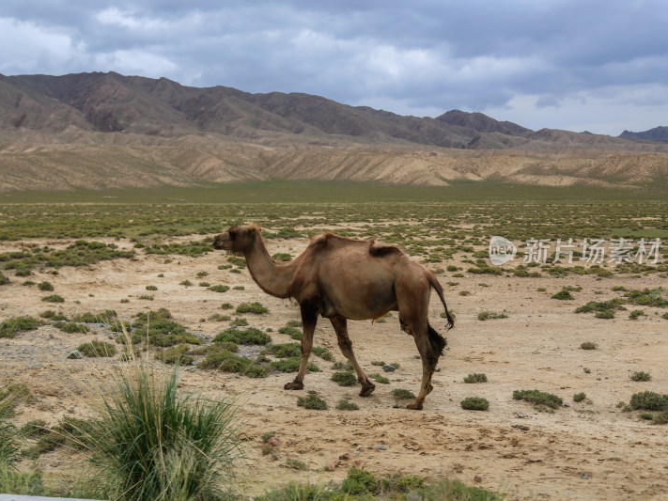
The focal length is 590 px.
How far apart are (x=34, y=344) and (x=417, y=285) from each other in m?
8.16

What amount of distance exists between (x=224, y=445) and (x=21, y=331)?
9086 millimetres

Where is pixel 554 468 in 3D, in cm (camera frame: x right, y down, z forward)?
(258, 255, 696)

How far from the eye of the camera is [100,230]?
3883cm

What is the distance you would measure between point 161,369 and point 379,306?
4.12 m

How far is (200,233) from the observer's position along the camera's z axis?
3863 cm

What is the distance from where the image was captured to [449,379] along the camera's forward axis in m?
11.3

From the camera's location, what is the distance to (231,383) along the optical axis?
10.5 meters

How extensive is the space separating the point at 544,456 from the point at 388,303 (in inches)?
128

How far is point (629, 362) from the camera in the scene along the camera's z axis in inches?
489

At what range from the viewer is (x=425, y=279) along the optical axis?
9.38m

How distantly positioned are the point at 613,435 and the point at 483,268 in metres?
18.9

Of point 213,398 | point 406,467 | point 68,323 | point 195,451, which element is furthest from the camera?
point 68,323

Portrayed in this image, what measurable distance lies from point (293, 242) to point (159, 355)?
80.9 ft

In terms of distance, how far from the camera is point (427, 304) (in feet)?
30.8

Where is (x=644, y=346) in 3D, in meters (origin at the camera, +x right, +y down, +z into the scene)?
(7.12, 2.20, 13.73)

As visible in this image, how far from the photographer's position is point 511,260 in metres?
30.5

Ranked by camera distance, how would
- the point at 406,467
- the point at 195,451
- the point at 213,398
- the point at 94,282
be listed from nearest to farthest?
the point at 195,451
the point at 406,467
the point at 213,398
the point at 94,282

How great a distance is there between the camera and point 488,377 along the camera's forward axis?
11.4 metres

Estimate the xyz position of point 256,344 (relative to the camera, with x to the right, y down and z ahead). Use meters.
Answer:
(-1.75, 2.14, 13.40)

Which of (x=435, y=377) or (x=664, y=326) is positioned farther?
(x=664, y=326)

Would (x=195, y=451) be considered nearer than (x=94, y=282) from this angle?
Yes

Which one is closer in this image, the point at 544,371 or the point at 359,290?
the point at 359,290
